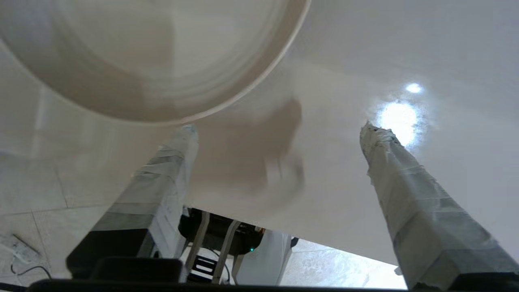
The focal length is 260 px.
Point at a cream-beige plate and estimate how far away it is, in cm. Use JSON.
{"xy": [154, 61], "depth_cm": 16.3}
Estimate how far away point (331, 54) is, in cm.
15.7
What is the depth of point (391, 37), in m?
0.153
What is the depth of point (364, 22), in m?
0.152
